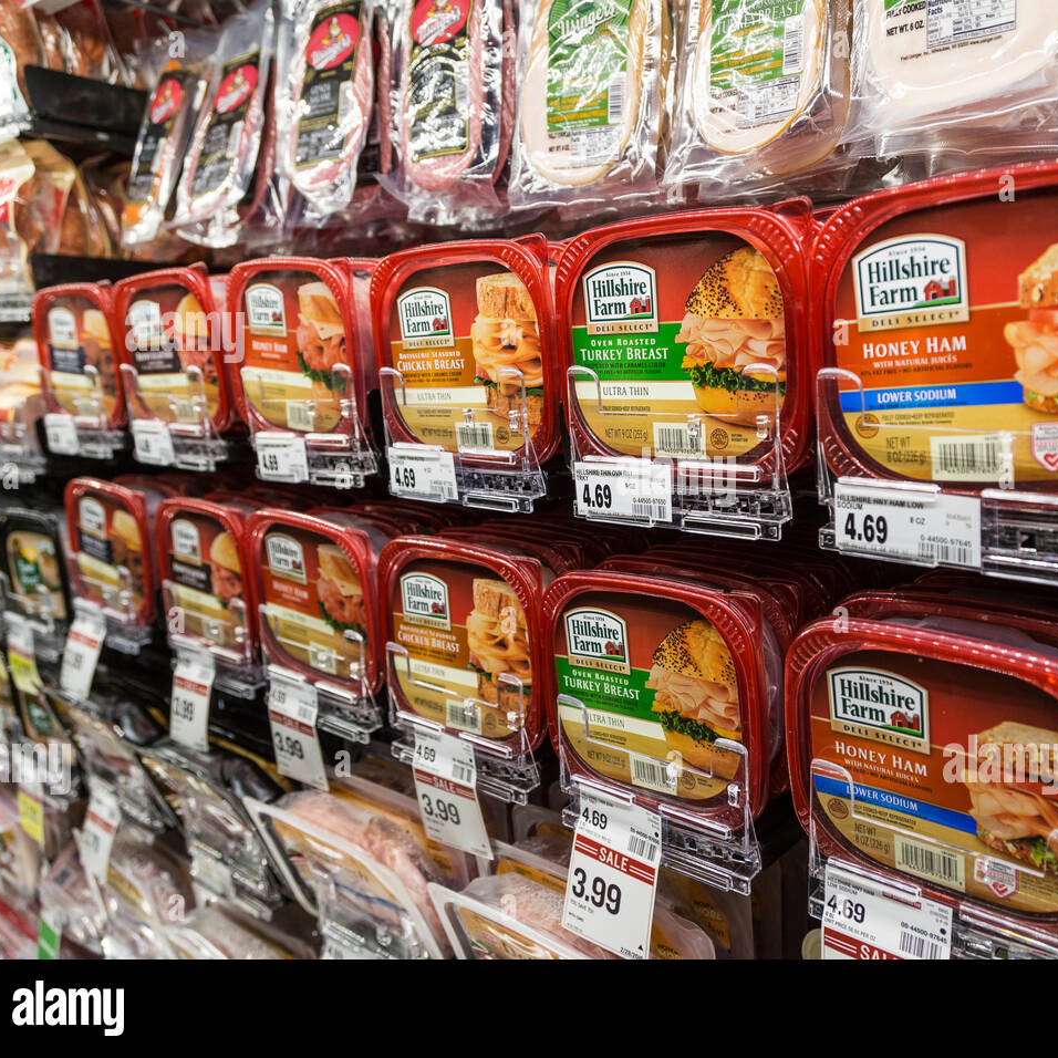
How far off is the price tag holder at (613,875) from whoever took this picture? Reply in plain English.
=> Seen from the camera, the price tag holder at (613,875) lies at a depth of 0.577 meters.
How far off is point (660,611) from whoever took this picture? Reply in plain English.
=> Seen from the camera, point (660,611) lies at a depth of 0.558 meters.
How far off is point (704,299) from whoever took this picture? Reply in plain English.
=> Seen from the camera, point (704,299) lies at a depth of 0.514 meters.
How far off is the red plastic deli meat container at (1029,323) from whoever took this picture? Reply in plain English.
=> Seen from the camera, the red plastic deli meat container at (1029,323) lies at a depth of 0.421 meters.
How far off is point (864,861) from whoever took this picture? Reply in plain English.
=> Seen from the camera, point (864,861) lies at a depth of 0.495 meters.
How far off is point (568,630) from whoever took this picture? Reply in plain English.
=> Seen from the camera, point (568,630) lies at a depth of 0.596 meters.
